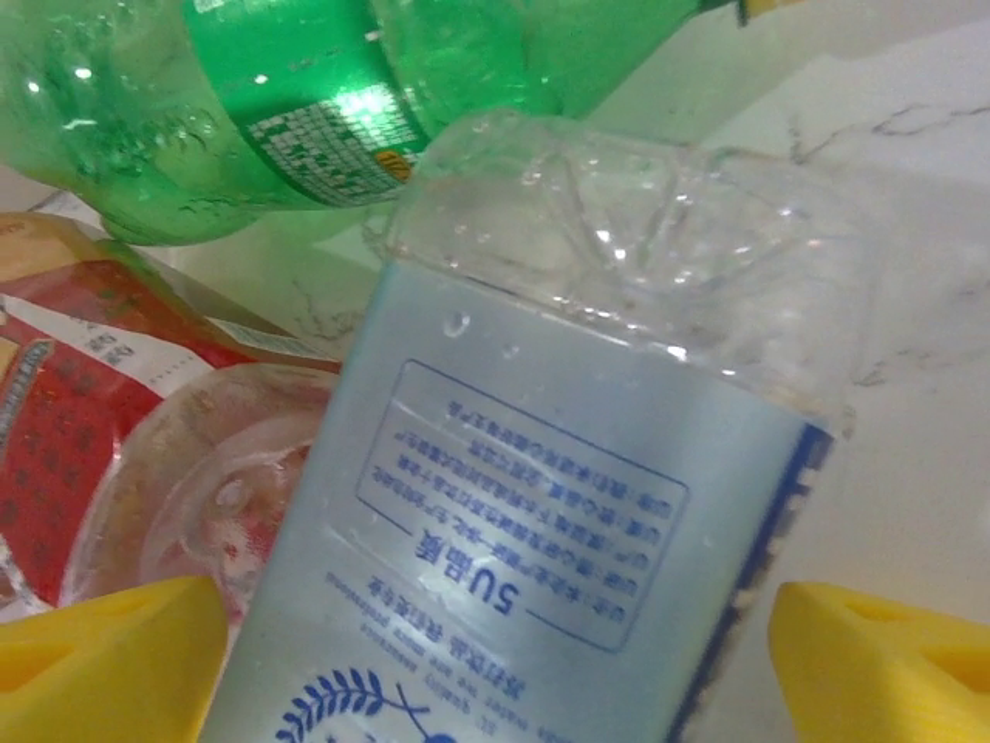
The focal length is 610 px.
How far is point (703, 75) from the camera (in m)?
0.114
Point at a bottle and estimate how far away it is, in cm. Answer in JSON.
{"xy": [568, 452], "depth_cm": 6.3}
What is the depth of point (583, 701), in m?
0.062
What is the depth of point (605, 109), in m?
0.121
